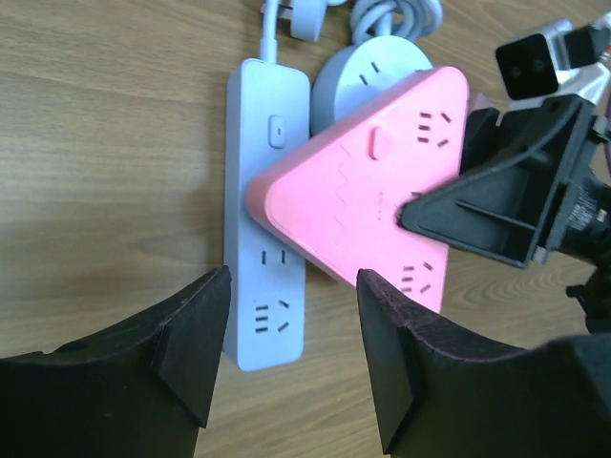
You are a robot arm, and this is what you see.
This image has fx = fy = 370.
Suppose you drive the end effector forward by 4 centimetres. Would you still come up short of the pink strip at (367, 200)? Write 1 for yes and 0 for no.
1
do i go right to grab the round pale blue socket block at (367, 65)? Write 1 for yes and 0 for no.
1
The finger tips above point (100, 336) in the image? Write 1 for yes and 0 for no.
1
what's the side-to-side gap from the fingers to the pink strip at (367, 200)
Right 3.7 centimetres
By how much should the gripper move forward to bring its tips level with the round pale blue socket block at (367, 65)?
14.7 centimetres
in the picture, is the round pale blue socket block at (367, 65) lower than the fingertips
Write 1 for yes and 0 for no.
0
